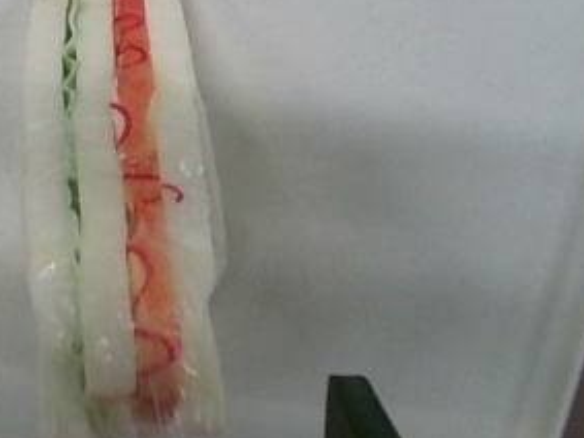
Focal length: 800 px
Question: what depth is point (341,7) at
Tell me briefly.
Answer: Estimated at 26.9 centimetres.

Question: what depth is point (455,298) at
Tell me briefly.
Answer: Estimated at 31.1 centimetres.

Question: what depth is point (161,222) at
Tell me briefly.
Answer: Estimated at 20.3 centimetres.

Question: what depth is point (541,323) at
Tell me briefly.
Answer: Estimated at 31.9 centimetres.

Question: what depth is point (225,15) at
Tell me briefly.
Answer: Estimated at 26.3 centimetres.

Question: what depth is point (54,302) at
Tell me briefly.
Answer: Estimated at 19.5 centimetres.

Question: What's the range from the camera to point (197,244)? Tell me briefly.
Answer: Maybe 20.5 centimetres.

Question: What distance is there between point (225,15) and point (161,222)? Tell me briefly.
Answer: Estimated: 9.2 centimetres.

